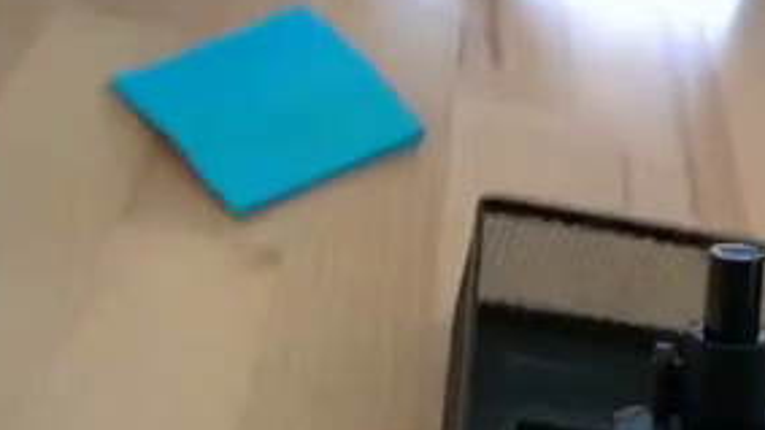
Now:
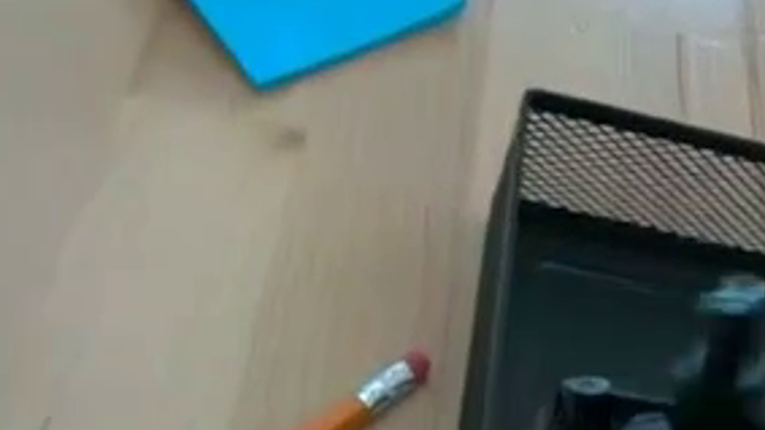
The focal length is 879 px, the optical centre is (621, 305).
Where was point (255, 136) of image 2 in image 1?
[234, 258]
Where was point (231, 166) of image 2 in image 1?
[212, 285]
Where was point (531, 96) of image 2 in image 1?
[486, 200]
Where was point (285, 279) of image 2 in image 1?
[265, 384]
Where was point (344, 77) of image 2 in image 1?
[316, 202]
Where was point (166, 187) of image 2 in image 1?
[152, 307]
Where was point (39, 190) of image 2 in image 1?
[34, 315]
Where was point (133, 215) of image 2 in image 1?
[122, 332]
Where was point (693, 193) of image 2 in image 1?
[640, 282]
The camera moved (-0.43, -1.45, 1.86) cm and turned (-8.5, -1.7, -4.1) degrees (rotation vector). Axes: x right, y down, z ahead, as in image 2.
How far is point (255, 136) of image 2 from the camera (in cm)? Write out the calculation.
In image 1: (234, 258)
Lens distortion: small
Without the rotation = (234, 258) rotated by (8.5, 1.7, 4.1) degrees = (266, 100)
Shift in y = 100 − 136 = -36 px
Pixels from centre = 100 − 305 = -205 px
Depth = (focal length × move down − pixels from centre × move ahead) / shift = (879 × (-1.45) − (-205) × 1.86) / (-36) = (-1274.55 − (-381.3)) / (-36) = -893.25 / (-36) = 24.8 cm
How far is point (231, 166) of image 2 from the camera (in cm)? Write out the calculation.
In image 1: (212, 285)
Lens distortion: small
Without the rotation = (212, 285) rotated by (8.5, 1.7, 4.1) degrees = (244, 126)
Shift in y = 126 − 166 = -40 px
Pixels from centre = 126 − 305 = -179 px
Depth = (focal length × move down − pixels from centre × move ahead) / shift = (879 × (-1.45) − (-179) × 1.86) / (-40) = (-1274.55 − (-332.94)) / (-40) = -941.61 / (-40) = 23.5 cm
